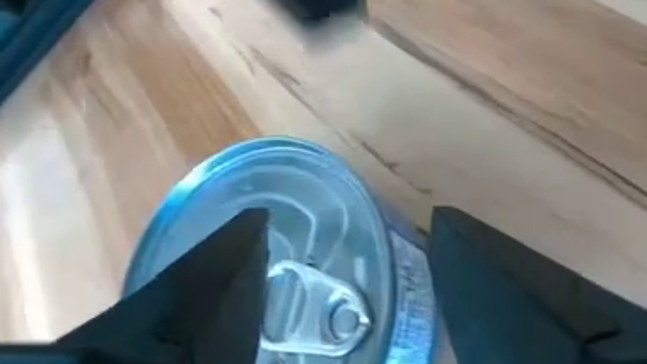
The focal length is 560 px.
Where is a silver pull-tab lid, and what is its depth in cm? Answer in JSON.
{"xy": [326, 328], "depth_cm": 12.4}
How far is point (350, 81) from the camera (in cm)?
15.1
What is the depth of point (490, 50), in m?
0.132
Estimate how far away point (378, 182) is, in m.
0.135
